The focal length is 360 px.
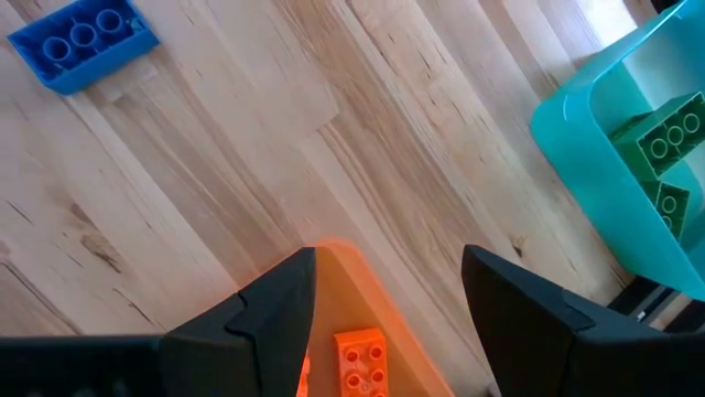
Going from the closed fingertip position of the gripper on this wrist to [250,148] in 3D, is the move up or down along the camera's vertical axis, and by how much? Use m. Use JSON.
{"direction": "up", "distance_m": 0.053}

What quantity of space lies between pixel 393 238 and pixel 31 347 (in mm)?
232

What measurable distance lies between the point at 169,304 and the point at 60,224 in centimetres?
8.1

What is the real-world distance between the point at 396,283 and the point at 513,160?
13.4cm

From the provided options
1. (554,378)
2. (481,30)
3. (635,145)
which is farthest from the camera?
(481,30)

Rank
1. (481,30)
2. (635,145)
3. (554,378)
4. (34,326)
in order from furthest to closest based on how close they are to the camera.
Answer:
(481,30), (635,145), (34,326), (554,378)

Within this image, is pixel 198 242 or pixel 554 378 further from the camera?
pixel 198 242

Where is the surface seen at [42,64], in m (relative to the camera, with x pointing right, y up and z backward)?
(-0.179, 0.076, -0.200)

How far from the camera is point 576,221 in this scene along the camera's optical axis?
291mm

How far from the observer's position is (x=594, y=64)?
266 millimetres

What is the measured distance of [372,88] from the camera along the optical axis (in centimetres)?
25.8

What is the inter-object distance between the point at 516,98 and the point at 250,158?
208mm

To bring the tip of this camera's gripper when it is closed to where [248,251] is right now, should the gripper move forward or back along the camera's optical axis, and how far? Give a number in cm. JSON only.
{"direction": "forward", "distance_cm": 13.1}

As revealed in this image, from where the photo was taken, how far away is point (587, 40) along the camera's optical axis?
0.295 metres

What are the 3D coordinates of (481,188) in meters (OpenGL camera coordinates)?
(0.094, 0.009, -0.275)

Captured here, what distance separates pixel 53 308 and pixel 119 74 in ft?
0.492

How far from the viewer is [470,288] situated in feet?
0.320

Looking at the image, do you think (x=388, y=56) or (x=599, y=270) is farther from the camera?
(x=599, y=270)

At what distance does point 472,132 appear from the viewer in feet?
0.897

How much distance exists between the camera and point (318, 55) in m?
0.250

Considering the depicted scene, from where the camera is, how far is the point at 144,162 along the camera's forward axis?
227mm

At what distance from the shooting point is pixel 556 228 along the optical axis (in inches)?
11.32

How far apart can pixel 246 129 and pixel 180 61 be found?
60 millimetres

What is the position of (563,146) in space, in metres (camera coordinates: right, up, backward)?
(0.147, 0.038, -0.256)

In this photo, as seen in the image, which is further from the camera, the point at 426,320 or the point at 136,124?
the point at 426,320

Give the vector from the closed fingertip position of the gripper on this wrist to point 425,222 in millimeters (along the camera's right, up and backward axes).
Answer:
(38, 2, -156)

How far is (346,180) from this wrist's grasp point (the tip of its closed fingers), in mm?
149
